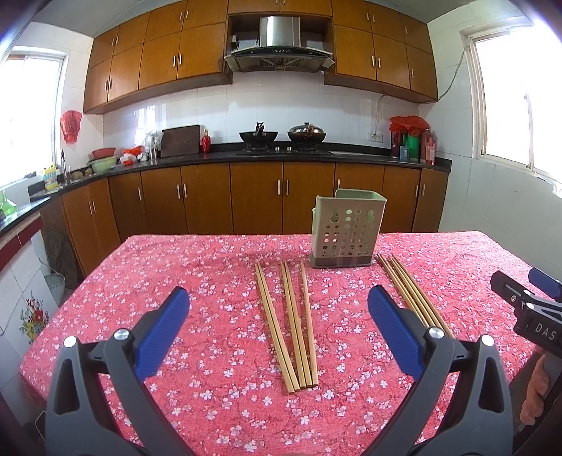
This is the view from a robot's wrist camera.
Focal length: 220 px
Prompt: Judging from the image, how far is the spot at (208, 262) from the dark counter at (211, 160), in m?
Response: 1.21 m

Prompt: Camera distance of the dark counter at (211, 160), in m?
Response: 1.43 m

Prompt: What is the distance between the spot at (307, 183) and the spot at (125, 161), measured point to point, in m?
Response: 1.79 m

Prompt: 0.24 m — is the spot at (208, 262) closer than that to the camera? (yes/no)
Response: no

